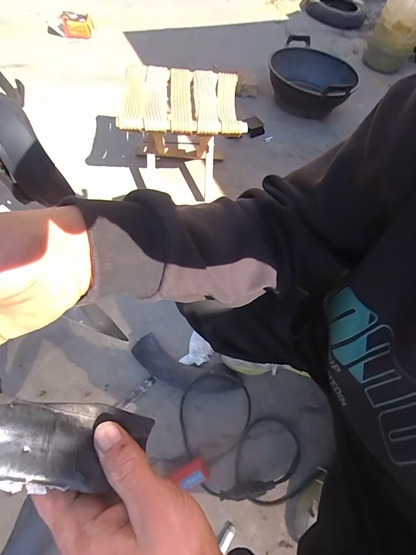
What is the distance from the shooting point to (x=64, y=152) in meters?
1.510

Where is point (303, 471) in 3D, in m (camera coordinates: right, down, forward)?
(0.193, 0.390, 0.621)

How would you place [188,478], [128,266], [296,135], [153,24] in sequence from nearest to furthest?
1. [128,266]
2. [188,478]
3. [296,135]
4. [153,24]

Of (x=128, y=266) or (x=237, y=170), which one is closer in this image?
(x=128, y=266)

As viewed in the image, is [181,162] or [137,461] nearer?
[137,461]

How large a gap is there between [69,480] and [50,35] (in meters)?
1.780

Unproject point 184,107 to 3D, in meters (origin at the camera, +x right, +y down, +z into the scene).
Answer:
(-0.059, -0.428, 0.777)

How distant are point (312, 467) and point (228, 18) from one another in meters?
2.361

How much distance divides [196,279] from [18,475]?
162 millimetres

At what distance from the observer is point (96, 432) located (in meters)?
0.196

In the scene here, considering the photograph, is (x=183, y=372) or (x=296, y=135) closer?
(x=183, y=372)

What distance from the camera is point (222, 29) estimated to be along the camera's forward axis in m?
1.692

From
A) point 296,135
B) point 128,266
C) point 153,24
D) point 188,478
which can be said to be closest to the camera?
point 128,266

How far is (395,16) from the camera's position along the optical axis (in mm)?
1366

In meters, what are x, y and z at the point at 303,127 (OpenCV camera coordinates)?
(0.376, -0.590, 1.212)

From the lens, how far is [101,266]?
0.196 meters

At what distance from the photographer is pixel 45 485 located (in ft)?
0.550

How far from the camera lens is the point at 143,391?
0.667m

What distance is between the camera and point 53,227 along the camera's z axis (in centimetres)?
17.4

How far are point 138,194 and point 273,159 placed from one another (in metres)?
1.078

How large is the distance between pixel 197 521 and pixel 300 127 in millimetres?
1324

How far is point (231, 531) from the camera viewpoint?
1.860 ft

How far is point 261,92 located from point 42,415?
1.479m
